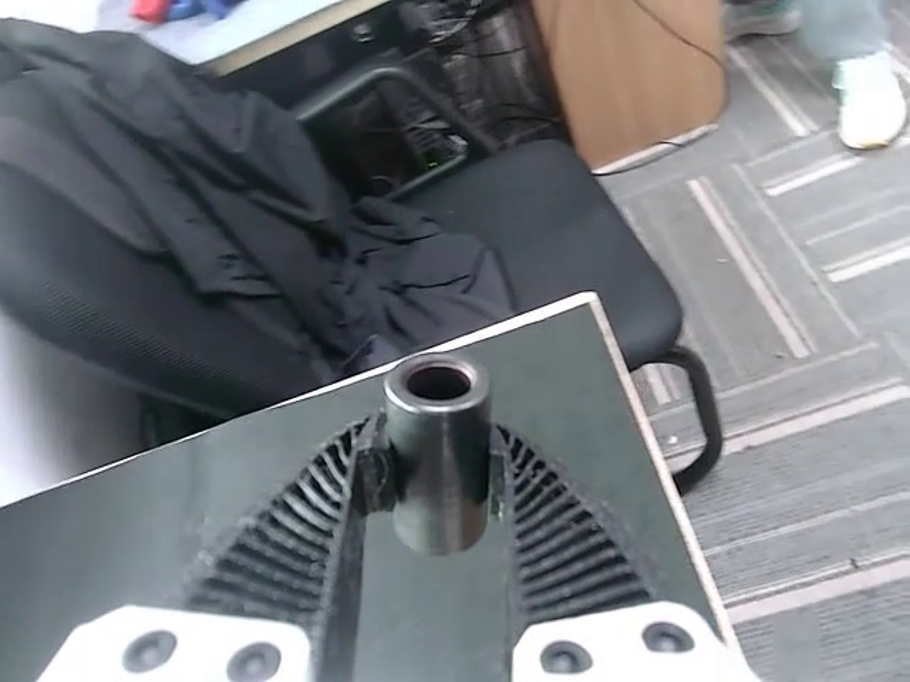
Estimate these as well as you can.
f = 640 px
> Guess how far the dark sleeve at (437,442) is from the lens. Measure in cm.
12 cm
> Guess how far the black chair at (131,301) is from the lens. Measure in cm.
60 cm
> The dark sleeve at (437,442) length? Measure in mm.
43 mm
